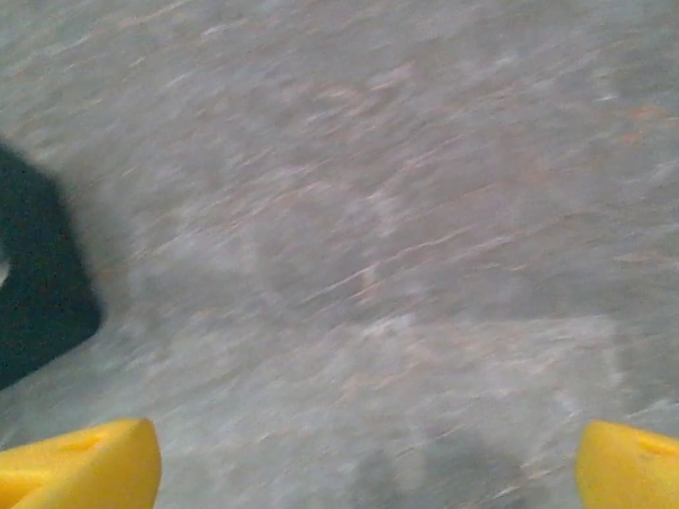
What's the depth to point (204, 411)? Reply in plain English.
Answer:
Point (204, 411) lies at roughly 0.26 metres from the camera.
What's the depth to point (619, 73)? Reply in plain English.
Answer:
Point (619, 73) lies at roughly 0.28 metres from the camera.
What's the depth to point (357, 195)? Reply in plain English.
Answer:
Point (357, 195) lies at roughly 0.29 metres from the camera.
What's the depth to point (606, 221)? Reply in plain English.
Answer:
Point (606, 221) lies at roughly 0.25 metres from the camera.
What's the depth to point (161, 293)? Reply in plain English.
Answer:
Point (161, 293) lies at roughly 0.29 metres from the camera.
What's the depth to point (550, 114)? Reply in plain English.
Answer:
Point (550, 114) lies at roughly 0.28 metres from the camera.
Give me the range from the camera to point (330, 475). Reply in plain English.
Answer:
In this image, the depth of point (330, 475) is roughly 0.24 metres.
Judging from the image, how far is point (606, 221) from point (550, 114)? Reply in plain English.
Answer:
Point (550, 114) lies at a distance from point (606, 221) of about 0.07 metres.
